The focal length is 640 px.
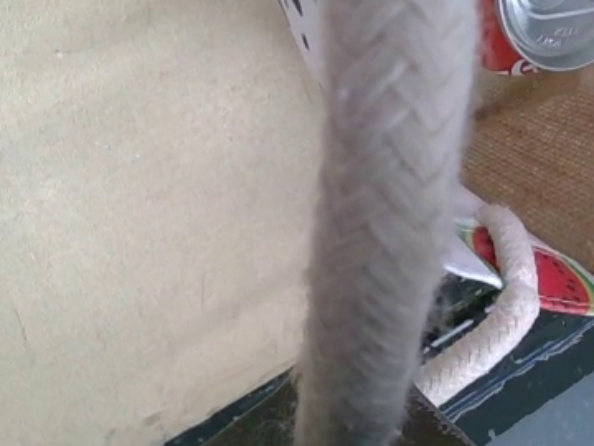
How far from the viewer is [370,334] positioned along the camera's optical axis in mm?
76

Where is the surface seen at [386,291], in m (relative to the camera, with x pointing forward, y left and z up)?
(0.075, -0.011, -0.008)

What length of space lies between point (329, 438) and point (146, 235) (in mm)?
207

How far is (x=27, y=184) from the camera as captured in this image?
0.25m

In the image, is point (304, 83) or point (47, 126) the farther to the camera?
point (304, 83)

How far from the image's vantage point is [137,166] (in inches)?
10.21

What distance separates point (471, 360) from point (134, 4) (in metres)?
0.17

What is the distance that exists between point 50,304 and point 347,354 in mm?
223

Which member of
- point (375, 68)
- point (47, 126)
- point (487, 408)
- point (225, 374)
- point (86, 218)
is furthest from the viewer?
point (487, 408)

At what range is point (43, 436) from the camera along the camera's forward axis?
11.84 inches

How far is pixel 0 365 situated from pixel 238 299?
0.10 metres

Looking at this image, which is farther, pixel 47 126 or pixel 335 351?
pixel 47 126

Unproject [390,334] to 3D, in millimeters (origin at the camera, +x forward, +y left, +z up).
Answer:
(76, -11, -13)

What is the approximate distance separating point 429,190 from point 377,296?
0.01 m

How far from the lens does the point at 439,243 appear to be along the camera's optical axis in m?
0.07

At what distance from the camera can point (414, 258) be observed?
0.07 meters

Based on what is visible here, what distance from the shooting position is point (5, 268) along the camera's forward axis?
0.26m

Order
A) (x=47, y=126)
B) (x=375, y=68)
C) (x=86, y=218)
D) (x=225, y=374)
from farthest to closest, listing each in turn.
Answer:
1. (x=225, y=374)
2. (x=86, y=218)
3. (x=47, y=126)
4. (x=375, y=68)

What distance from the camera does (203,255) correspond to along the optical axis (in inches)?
11.34

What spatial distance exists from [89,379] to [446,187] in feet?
0.85

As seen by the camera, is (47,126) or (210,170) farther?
(210,170)

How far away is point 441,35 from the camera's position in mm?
69

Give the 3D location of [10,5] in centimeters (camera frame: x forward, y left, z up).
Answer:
(22.1, 9.0, 6.9)
